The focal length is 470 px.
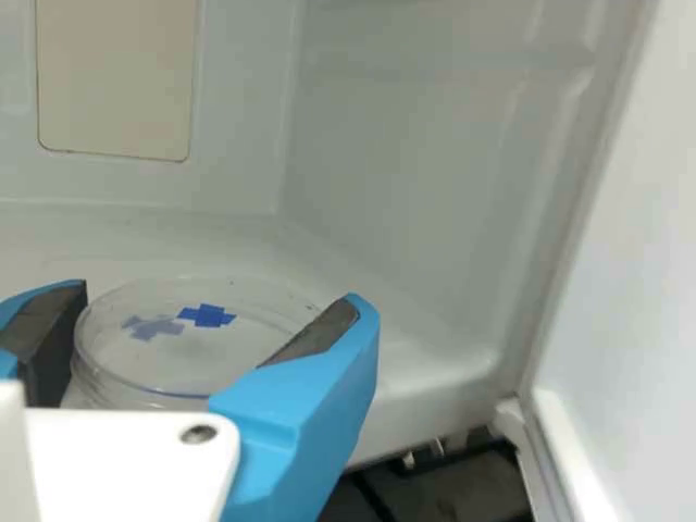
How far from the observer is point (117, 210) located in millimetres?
382

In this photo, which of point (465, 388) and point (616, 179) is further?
point (465, 388)

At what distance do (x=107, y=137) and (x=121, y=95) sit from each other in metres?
0.03

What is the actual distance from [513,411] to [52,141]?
366mm

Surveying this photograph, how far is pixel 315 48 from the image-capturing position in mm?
381

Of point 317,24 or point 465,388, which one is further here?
point 317,24

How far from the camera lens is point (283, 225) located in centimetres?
40.9

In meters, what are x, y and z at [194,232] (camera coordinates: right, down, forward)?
(-0.122, -0.022, 0.366)

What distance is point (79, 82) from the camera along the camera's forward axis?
353 millimetres

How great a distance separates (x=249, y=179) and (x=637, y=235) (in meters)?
0.33

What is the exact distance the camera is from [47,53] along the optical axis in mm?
338

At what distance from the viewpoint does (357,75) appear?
1.107ft

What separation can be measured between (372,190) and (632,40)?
17.4 cm

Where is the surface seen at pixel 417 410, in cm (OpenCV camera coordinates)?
(2.8, 6.6, 20.9)

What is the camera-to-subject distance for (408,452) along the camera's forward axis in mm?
221

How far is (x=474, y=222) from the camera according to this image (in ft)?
0.80

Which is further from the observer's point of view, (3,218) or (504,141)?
(3,218)
